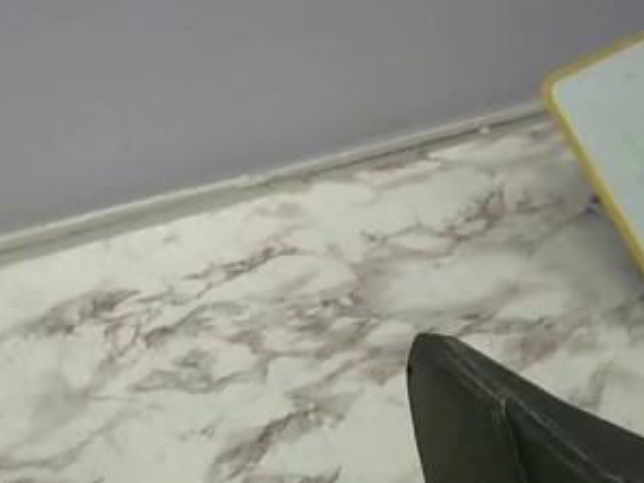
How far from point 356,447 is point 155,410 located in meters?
0.145

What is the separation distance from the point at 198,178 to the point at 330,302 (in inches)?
7.59

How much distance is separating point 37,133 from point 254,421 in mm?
296

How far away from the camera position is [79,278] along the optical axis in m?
0.692

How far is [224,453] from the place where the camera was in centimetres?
58.4

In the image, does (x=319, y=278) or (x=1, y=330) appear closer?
(x=1, y=330)

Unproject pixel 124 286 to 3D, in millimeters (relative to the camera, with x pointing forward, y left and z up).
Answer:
(690, 164, -38)

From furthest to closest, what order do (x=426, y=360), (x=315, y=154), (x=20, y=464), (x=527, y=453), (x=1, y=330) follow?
(x=315, y=154) → (x=1, y=330) → (x=20, y=464) → (x=426, y=360) → (x=527, y=453)

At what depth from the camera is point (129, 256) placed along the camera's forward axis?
71.7 cm

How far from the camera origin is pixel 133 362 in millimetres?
633

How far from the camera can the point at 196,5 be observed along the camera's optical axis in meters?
0.677

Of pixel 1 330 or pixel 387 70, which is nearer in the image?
pixel 1 330

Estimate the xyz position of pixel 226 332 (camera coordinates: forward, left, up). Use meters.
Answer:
(0.664, 0.076, -0.071)

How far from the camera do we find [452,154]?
2.802ft

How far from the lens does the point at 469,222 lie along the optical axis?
78.2 cm

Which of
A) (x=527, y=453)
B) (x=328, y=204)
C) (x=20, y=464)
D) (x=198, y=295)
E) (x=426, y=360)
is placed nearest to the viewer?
(x=527, y=453)

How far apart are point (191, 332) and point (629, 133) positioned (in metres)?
0.383

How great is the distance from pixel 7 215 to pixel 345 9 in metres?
0.347

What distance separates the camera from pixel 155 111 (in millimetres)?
724

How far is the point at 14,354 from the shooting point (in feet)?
2.060

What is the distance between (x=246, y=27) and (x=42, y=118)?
0.186 meters

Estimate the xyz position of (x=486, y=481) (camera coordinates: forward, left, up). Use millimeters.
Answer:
(115, -21, -32)

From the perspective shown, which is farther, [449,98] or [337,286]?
[449,98]
